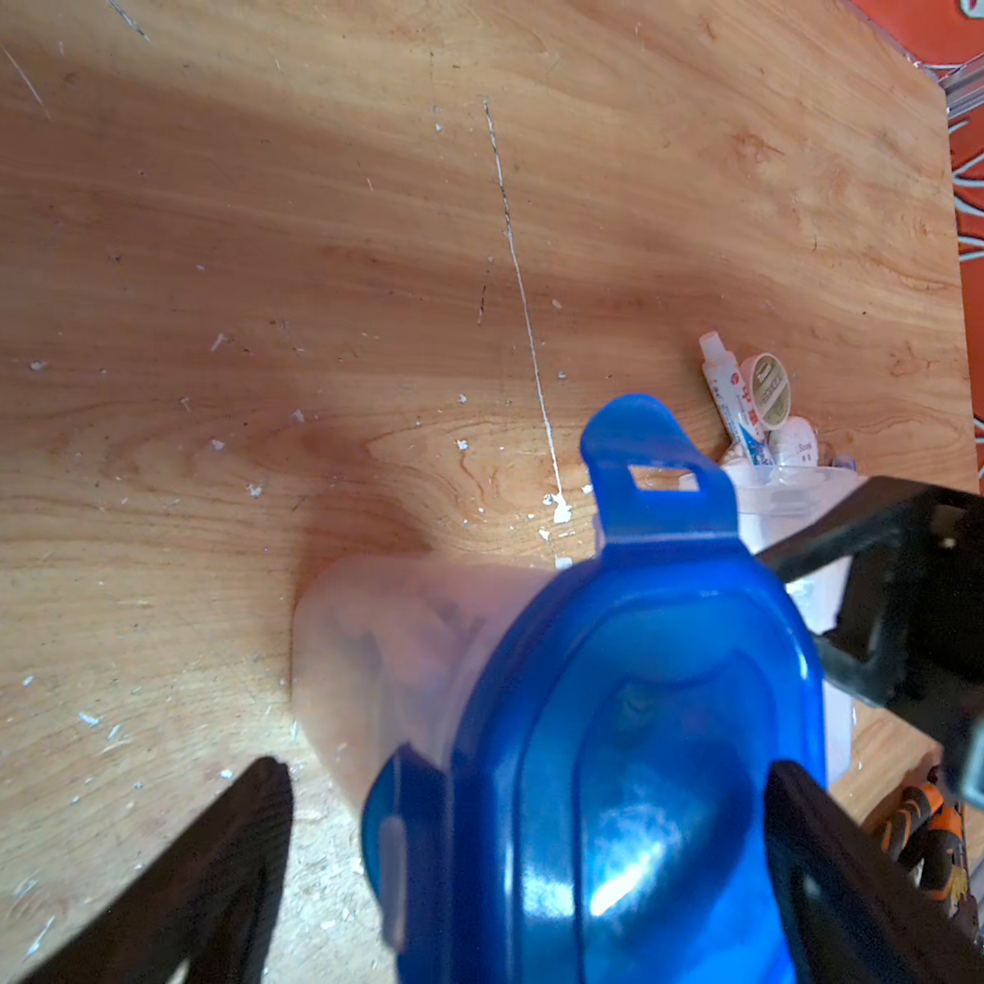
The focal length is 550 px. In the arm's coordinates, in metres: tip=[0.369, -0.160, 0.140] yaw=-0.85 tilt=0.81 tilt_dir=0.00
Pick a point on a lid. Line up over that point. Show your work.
Lid: at (632, 767)
Going straight down, the gripper lands at: (535, 788)
Offset right in the image ~ 0.005 m
Offset up in the image ~ 0.007 m
Image right, in the arm's axes = (cos(yaw), sin(yaw)) = (cos(-0.85), sin(-0.85)) = (0.660, -0.751)
Image up, in the arm's axes = (-sin(yaw), cos(yaw)) = (0.751, 0.660)
Move = offset right * image right + offset up * image up = 0.005 * (0.660, -0.751) + 0.007 * (0.751, 0.660) = (0.009, 0.001) m
Goal = tip + move = (0.369, -0.160) + (0.009, 0.001) = (0.378, -0.159) m
Distance to move = sqrt(0.009**2 + 0.001**2) = 0.009 m
Lined up before moving (within 0.02 m)? 0.009 < 0.02, so yes
